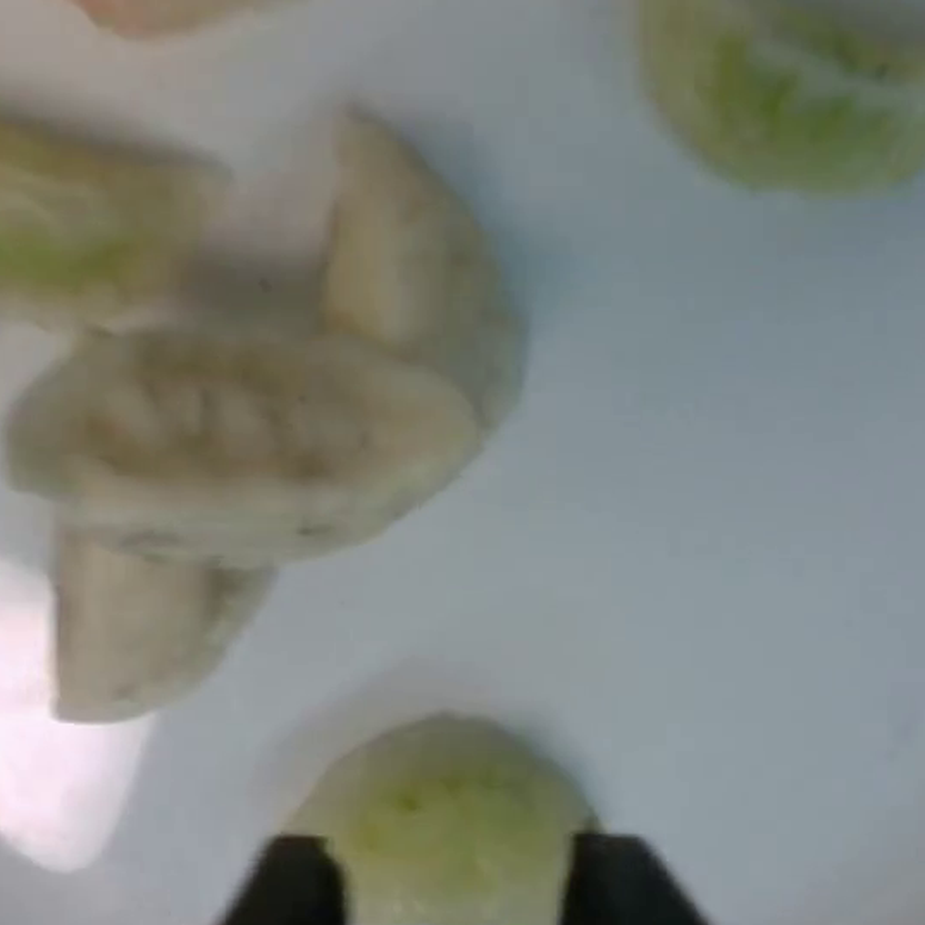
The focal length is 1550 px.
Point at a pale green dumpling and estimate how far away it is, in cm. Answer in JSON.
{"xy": [445, 813], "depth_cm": 25.0}
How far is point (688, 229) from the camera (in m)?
0.23
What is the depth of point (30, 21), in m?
0.21
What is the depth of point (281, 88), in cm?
22.1
